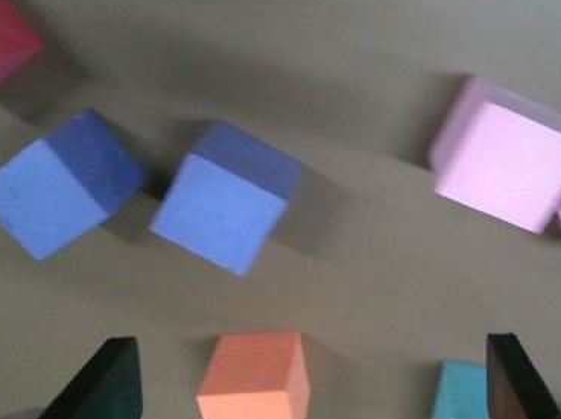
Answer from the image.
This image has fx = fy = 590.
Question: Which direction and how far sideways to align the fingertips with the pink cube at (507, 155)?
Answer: 9.5 cm right

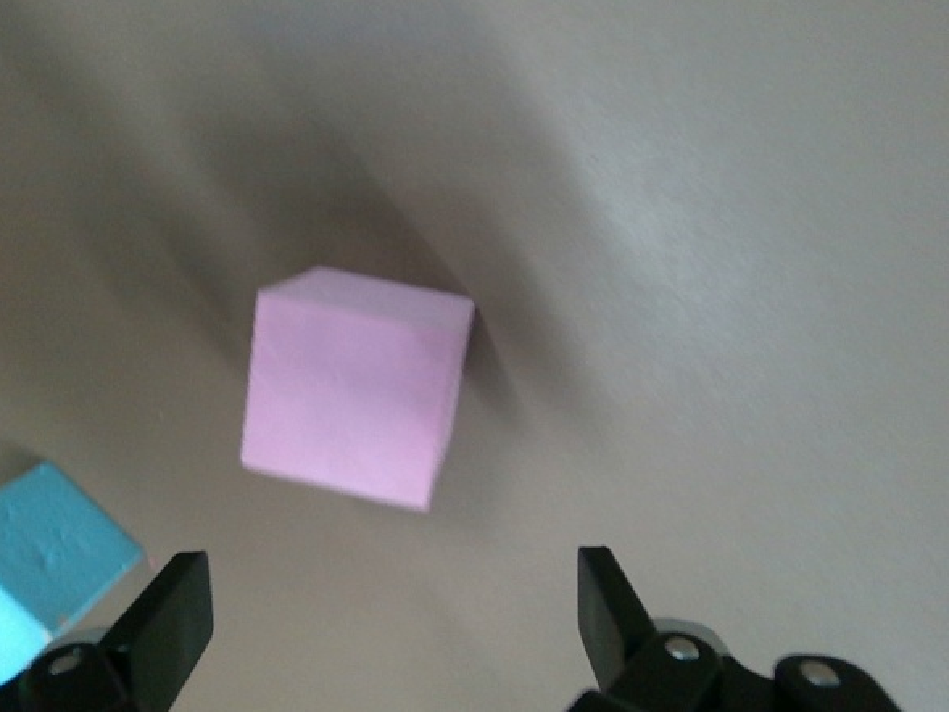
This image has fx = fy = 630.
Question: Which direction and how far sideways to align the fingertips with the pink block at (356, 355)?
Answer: 1.3 cm left

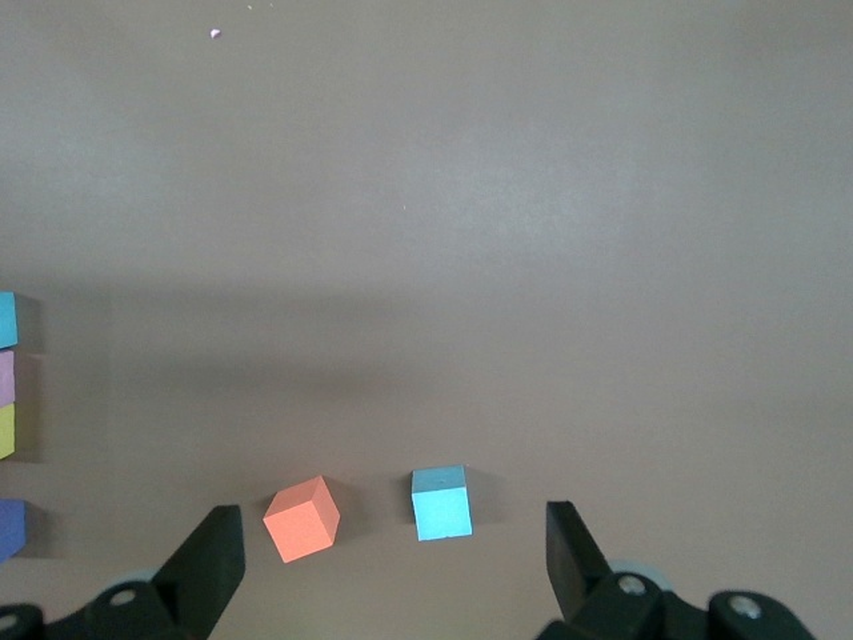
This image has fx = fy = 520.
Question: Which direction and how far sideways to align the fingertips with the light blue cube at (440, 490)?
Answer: 2.7 cm right

